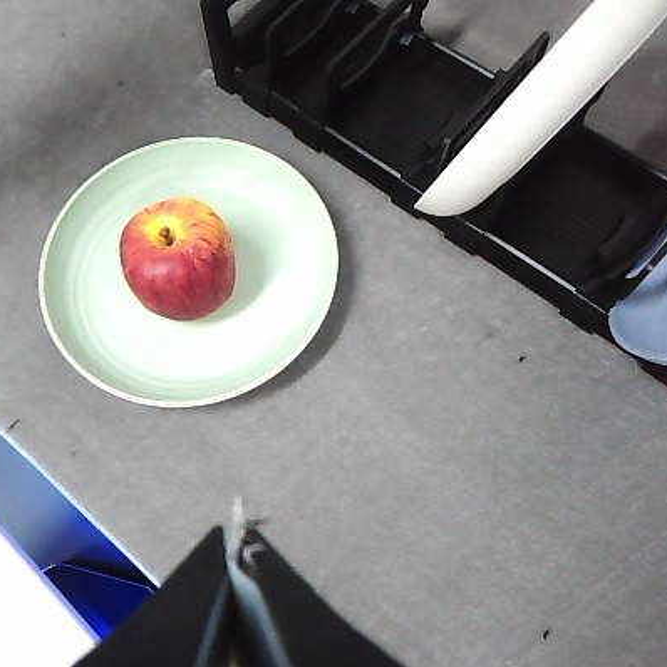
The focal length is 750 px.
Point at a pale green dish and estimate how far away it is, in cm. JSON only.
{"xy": [146, 359], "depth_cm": 49.8}
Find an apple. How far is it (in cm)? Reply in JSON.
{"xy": [176, 250], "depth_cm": 45.1}
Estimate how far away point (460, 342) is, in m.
0.486
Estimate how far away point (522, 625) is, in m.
0.425
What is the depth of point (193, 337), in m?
0.500
